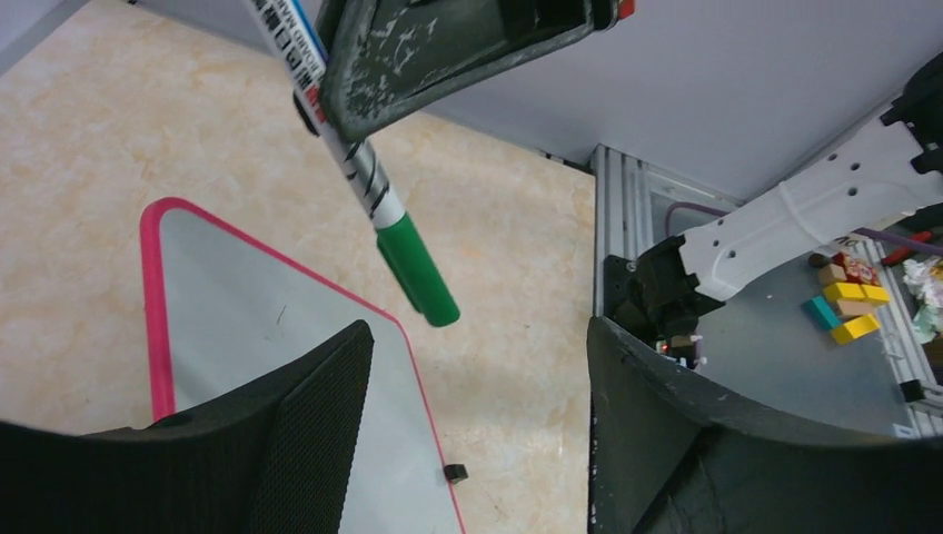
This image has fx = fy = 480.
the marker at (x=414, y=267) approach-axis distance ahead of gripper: 10mm
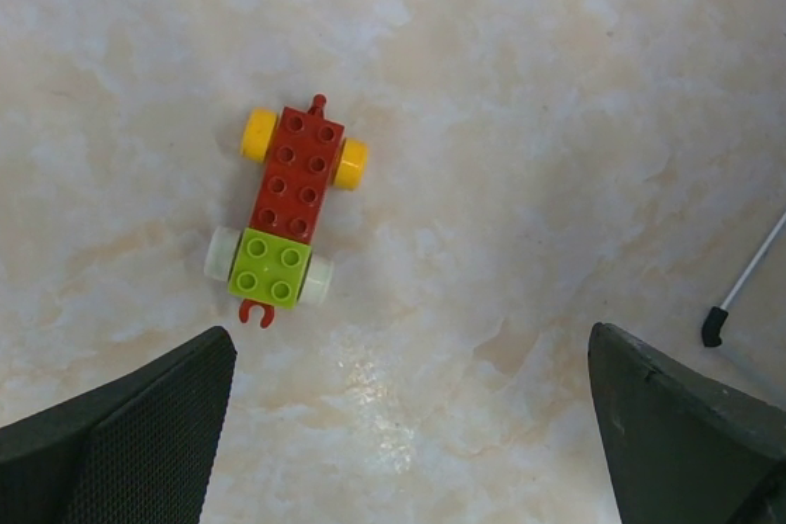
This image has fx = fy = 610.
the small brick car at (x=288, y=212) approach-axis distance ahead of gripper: 131mm
